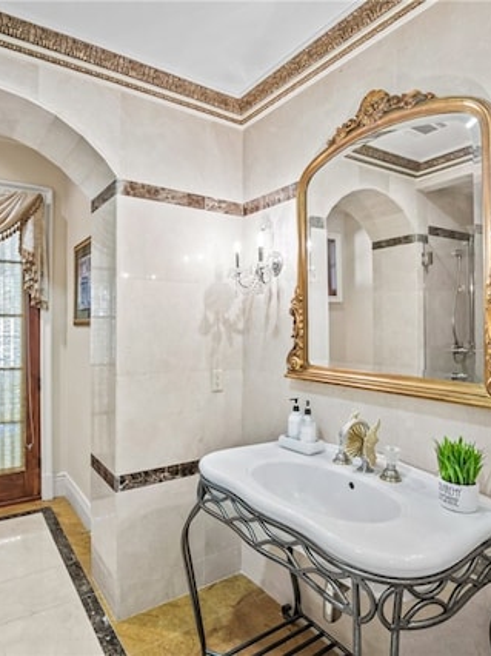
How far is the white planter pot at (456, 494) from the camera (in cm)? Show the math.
Edge pixels: (438, 495), (480, 495)
Real size ≈ 11.8 cm
Apparent size = 480 - 438 = 42 px
Focal length ≈ 420 px
Depth = focal length × real size / apparent size = 420 × 11.8 / 42 = 118.0 cm
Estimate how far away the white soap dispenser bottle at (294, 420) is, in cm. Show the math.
Edge pixels: (297, 397), (291, 438)
Real size ≈ 18.2 cm
Apparent size = √((297 - 291)² + (438 - 397)²) = 41 px
Depth = focal length × real size / apparent size = 420 × 18.2 / 41 = 186.4 cm
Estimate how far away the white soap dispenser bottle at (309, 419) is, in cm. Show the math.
Edge pixels: (308, 400), (308, 442)
Real size ≈ 18.2 cm
Apparent size = 442 - 400 = 42 px
Depth = focal length × real size / apparent size = 420 × 18.2 / 42 = 182.0 cm
